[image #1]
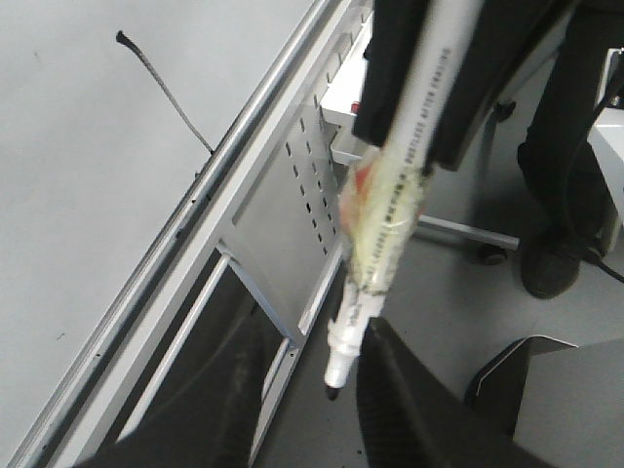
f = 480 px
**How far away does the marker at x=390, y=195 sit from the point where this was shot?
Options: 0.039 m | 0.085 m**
0.085 m

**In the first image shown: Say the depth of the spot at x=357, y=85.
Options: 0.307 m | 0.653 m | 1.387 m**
0.653 m

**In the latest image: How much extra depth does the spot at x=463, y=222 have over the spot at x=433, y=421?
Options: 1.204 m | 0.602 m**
1.204 m

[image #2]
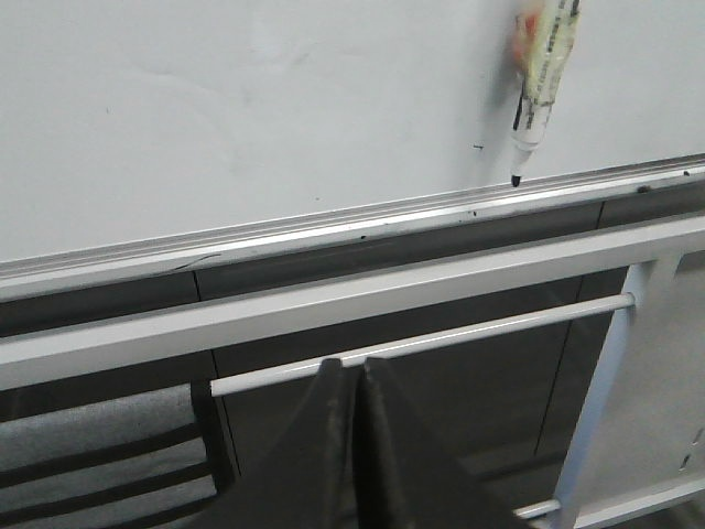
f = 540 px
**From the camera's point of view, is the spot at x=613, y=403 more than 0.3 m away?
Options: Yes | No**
Yes

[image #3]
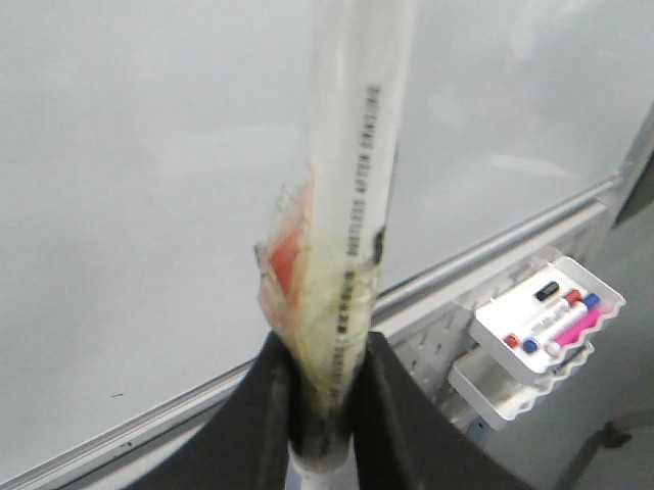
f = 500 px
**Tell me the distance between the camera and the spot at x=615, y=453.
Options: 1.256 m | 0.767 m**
1.256 m

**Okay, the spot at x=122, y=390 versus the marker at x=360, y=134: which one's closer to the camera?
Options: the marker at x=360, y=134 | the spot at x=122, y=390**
the marker at x=360, y=134

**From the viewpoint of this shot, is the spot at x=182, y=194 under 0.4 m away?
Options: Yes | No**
Yes

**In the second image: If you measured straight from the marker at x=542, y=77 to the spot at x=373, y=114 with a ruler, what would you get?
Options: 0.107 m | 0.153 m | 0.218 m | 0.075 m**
0.075 m

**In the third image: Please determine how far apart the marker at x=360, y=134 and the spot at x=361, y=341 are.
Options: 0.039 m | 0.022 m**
0.039 m

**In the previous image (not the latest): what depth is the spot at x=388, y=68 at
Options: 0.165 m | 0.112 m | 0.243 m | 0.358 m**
0.243 m

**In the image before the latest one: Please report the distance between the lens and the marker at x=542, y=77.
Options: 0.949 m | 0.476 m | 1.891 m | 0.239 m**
0.239 m

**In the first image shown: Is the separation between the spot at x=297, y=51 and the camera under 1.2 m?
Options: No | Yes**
Yes

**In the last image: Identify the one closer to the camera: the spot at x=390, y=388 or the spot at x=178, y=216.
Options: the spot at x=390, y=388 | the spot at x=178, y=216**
the spot at x=390, y=388

